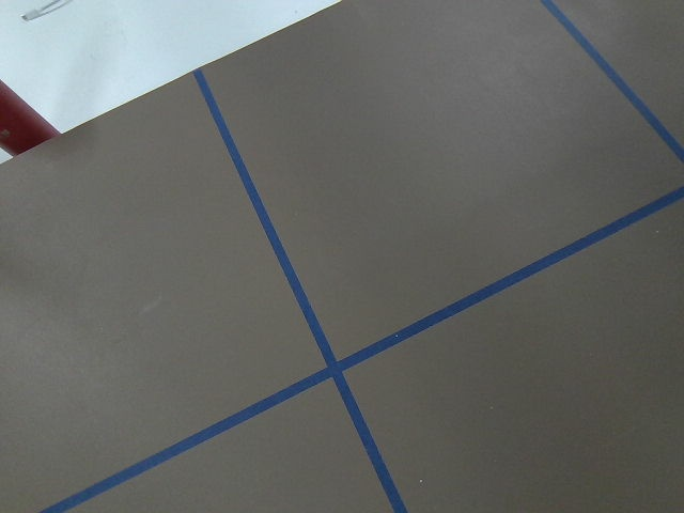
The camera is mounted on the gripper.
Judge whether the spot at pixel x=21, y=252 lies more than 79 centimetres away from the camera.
No.
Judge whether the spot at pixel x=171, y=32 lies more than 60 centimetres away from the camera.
Yes.
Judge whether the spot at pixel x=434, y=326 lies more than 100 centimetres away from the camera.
No.
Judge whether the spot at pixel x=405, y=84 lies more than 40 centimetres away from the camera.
Yes.
